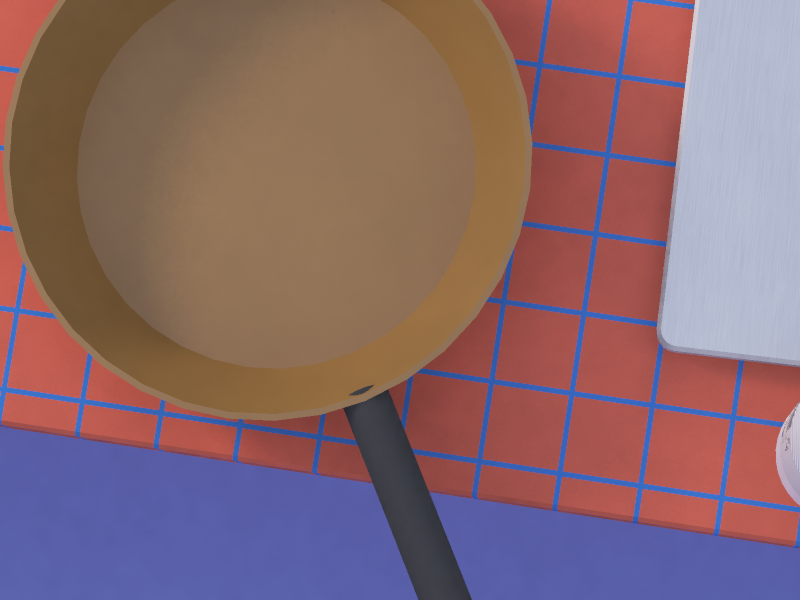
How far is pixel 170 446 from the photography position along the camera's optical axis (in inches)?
57.28

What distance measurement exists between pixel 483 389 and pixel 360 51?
167mm

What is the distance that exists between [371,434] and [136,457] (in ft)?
2.27

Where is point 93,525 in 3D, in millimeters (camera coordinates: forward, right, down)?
(2071, -201, 148)

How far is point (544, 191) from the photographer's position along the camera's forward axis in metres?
1.46

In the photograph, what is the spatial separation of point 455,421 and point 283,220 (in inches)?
4.82

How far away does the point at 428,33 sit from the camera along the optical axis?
1461mm

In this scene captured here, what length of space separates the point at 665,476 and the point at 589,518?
2.019 ft

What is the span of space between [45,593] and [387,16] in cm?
72.1

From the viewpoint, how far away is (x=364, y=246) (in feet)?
4.77

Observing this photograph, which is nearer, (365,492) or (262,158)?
(262,158)

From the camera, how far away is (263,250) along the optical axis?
4.782 feet

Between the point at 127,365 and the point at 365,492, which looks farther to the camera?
the point at 365,492

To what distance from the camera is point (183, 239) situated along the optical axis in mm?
1461

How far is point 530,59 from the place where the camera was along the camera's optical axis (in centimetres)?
146.3

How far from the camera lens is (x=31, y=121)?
1.44 m

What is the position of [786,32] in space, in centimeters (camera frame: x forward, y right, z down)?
(144.4, 17.7, -12.2)

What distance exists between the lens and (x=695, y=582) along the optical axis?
204.2 centimetres

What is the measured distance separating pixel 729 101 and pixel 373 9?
0.560ft

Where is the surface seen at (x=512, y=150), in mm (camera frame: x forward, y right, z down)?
(1424, 51, -68)

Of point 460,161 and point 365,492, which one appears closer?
point 460,161
